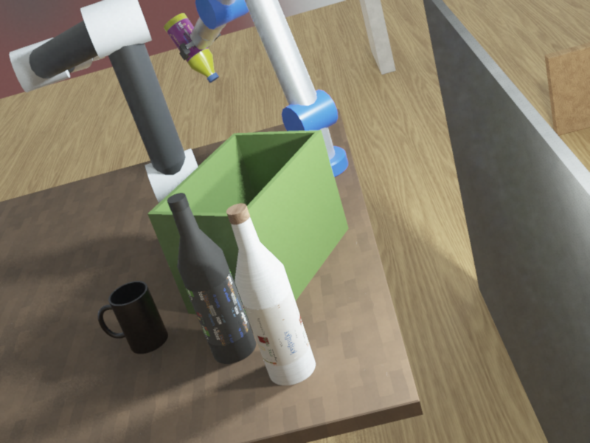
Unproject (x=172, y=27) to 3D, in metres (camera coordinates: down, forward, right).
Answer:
(-0.499, 2.117, -0.315)

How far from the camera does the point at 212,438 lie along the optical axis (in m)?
1.22

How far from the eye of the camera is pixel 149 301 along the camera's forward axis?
143.2 centimetres

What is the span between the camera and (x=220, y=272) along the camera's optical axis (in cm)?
129.5

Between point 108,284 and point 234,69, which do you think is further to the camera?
point 234,69

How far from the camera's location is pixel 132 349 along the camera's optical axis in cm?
146.6

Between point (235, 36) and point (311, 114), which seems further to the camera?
point (235, 36)

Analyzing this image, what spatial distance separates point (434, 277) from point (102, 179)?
3.564 feet

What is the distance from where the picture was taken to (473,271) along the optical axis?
2594 mm

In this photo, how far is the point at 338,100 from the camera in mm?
4139

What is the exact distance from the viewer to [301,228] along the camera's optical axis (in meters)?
1.48

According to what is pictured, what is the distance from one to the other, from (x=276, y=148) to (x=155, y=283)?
36.7cm

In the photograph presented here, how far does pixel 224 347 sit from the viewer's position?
134.9 cm

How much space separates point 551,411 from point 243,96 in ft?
10.25

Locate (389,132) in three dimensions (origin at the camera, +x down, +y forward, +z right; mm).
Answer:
(-395, 3648, 418)

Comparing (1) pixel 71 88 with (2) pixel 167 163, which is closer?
(2) pixel 167 163

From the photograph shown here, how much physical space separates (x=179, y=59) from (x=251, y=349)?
442.0 centimetres

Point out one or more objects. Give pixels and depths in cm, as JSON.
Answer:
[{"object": "mug", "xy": [136, 317], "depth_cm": 142.0}]
